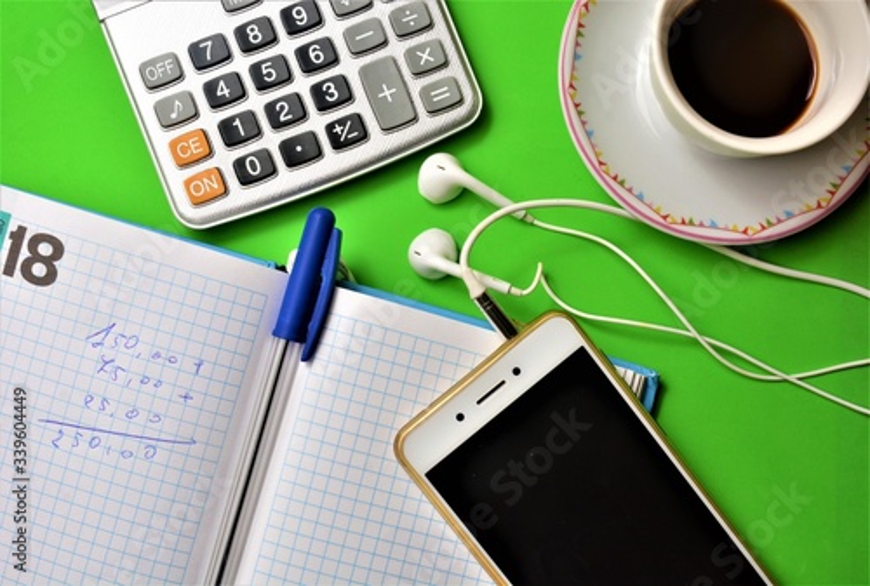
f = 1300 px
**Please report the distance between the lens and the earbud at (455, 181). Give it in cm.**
around 46 cm

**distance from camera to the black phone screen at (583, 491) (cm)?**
around 45 cm

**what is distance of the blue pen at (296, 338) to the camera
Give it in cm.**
around 45 cm

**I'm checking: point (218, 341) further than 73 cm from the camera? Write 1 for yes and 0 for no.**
0

